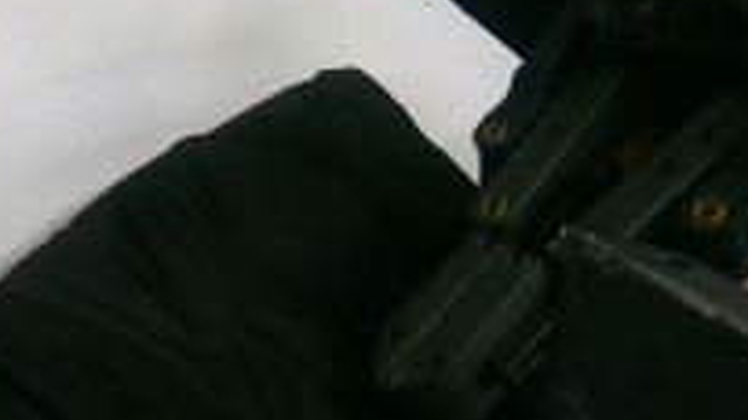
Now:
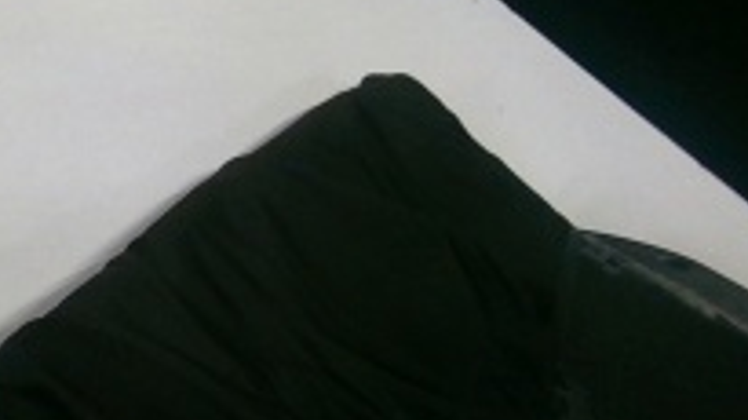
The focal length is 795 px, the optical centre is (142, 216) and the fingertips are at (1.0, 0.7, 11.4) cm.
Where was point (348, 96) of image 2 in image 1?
[299, 88]
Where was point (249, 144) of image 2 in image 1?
[200, 129]
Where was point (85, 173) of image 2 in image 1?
[36, 156]
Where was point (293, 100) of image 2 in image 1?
[247, 92]
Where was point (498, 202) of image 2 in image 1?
[430, 181]
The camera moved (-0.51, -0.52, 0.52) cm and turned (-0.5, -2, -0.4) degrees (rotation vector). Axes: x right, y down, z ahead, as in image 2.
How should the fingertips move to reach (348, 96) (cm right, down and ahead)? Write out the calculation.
In image 1: (299, 88)
Lens distortion: small
Without the rotation = (299, 88) rotated by (0.5, 2, 0.4) degrees = (329, 81)
Shift in x = 329 - 348 = -19 px
Pixels from centre = 329 - 142 = 187 px
Depth = (focal length * move right - pixels from centre * move ahead) / shift = (795 * (-0.51) - 187 * 0.52) / (-19) = (-405.45 - 97.24) / (-19) = -502.69 / (-19) = 26.5 cm
Right of the camera = (x - centre x) * depth / focal length = (348 - 142) * 26.5 / 795 = 6.9 cm
Down from the camera = (y - centre y) * depth / focal length = (96 - 216) * 26.5 / 795 = -4.0 cm
From the fingertips = (right, down, depth) - fingertips = (6.9, -4.0, 26.5) - (1.0, 0.7, 11.4) = (5.9, -4.7, 15.1) cm
Between the fingers? no
